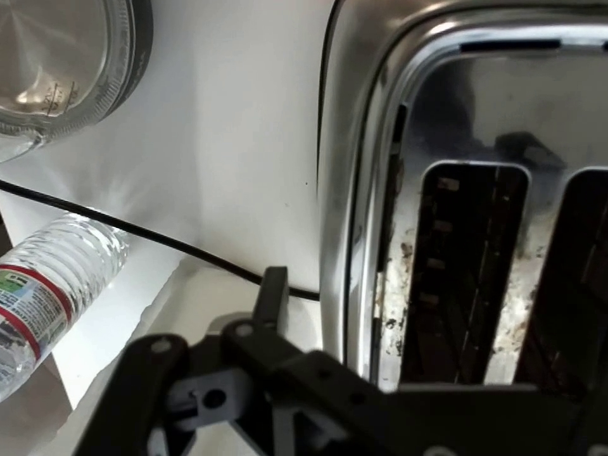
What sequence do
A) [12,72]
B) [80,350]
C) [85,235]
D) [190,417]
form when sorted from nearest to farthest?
[190,417] → [12,72] → [85,235] → [80,350]

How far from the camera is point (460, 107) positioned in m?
0.148

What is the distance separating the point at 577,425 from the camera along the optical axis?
0.073 metres

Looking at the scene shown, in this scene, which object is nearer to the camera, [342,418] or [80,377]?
[342,418]

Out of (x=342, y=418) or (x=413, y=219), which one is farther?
(x=413, y=219)

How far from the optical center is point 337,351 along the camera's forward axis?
0.659 ft

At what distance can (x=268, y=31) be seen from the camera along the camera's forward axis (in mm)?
313

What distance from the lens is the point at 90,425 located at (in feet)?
0.284

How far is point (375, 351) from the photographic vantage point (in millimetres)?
199

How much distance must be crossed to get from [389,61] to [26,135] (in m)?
0.199

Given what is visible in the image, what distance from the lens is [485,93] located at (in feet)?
0.477

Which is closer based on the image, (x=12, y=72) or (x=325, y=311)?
(x=325, y=311)

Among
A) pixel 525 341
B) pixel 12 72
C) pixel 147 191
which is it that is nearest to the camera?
pixel 525 341

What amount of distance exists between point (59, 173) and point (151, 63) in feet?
0.406

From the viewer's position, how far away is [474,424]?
0.085 m

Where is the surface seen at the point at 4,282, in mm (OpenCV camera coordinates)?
(-178, 33, 287)

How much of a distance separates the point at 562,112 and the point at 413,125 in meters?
0.047

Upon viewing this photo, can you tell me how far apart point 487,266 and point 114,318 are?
0.366 m

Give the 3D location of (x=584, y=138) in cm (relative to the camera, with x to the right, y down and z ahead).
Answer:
(9.2, -2.9, 14.8)

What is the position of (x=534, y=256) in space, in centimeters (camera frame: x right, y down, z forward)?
(8.5, 1.1, 16.9)

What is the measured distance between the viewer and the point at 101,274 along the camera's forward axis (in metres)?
0.353

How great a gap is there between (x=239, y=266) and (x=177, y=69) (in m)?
0.163

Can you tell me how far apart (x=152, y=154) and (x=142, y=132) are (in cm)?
1.8
